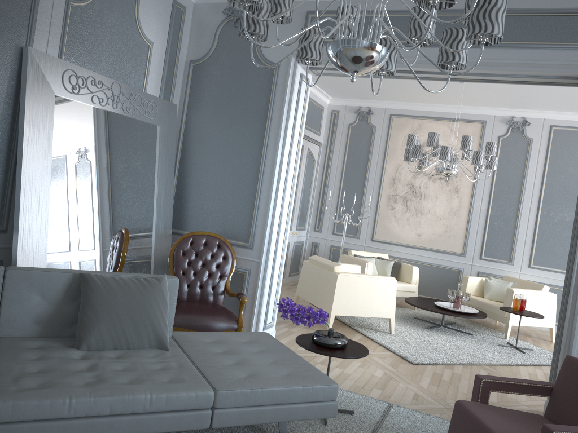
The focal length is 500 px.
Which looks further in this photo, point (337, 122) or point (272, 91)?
point (337, 122)

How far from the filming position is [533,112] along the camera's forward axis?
642 cm

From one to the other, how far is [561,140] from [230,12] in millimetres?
4611

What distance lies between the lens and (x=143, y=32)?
3.62 metres

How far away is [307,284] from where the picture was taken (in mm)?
5147

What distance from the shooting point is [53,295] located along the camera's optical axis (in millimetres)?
2330

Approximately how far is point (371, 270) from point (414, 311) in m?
0.78

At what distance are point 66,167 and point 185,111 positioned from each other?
4.33 feet

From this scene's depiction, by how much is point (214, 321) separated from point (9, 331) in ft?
4.35

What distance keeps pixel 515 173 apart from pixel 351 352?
15.6 ft

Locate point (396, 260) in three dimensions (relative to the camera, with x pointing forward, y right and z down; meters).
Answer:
(6.74, 1.45, 0.71)

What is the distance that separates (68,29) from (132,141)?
2.78 feet

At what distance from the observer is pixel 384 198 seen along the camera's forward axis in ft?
23.4

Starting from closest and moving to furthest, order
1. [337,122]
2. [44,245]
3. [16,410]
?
[16,410] < [44,245] < [337,122]

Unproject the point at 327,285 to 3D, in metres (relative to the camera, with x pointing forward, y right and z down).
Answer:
(4.77, 0.36, 0.74)

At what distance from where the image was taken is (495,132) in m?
6.62

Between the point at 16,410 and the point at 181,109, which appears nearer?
the point at 16,410

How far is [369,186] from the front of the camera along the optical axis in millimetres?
7229

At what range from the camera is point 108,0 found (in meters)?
3.30

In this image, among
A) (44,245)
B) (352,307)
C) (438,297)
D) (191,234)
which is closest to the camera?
(44,245)

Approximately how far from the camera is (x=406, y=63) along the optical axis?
76.2 inches

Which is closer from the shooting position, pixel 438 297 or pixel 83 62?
pixel 83 62

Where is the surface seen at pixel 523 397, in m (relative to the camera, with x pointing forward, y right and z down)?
(3.60, 1.69, 1.36)
